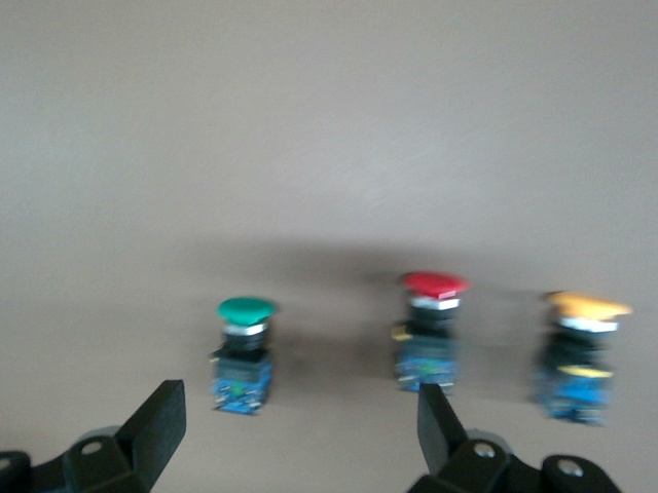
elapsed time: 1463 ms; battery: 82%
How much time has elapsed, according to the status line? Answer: 1463 ms
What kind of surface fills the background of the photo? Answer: A plain, light grey surface
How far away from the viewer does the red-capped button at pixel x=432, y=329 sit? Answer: Close to 268 millimetres.
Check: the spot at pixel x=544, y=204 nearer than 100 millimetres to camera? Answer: No.
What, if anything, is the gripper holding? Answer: The gripper isn't holding anything.
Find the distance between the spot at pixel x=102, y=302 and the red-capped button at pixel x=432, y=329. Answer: About 257 millimetres apart.
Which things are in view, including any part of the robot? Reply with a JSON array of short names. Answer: ["green-capped push button", "red-capped push button", "yellow-orange-capped push button", "black gripper fingers"]
